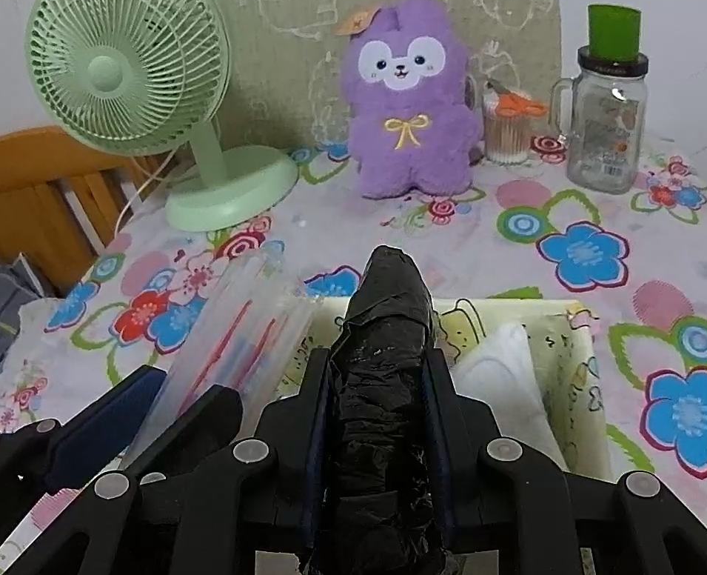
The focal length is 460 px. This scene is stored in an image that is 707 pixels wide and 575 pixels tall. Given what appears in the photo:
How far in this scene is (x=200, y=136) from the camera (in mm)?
475

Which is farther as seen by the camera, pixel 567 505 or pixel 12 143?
pixel 12 143

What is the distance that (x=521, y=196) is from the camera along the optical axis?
426 mm

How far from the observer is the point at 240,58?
1.718 feet

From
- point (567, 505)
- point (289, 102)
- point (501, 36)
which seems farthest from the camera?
point (289, 102)

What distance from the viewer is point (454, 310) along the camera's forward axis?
0.21 m

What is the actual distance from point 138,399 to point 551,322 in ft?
0.59

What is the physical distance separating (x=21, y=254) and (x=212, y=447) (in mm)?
1023

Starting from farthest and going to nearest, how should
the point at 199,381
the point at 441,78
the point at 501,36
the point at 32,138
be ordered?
1. the point at 32,138
2. the point at 501,36
3. the point at 441,78
4. the point at 199,381

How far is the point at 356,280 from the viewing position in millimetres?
385

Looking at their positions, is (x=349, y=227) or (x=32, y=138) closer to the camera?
(x=349, y=227)

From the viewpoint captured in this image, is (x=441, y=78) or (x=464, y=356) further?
(x=441, y=78)

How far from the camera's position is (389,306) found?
11.4 centimetres

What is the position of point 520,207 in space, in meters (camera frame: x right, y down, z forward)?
(0.162, -0.076, 0.416)

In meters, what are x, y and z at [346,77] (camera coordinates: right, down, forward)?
(-0.009, -0.222, 0.449)

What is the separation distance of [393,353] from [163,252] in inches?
16.90

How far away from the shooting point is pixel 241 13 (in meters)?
0.48

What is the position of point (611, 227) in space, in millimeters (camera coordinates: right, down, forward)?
(236, -51, 368)

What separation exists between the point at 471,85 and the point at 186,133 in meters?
0.30

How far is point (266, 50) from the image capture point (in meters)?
0.51

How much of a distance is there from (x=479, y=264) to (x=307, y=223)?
0.595ft

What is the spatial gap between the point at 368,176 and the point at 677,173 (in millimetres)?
353

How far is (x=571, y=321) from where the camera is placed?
195 mm
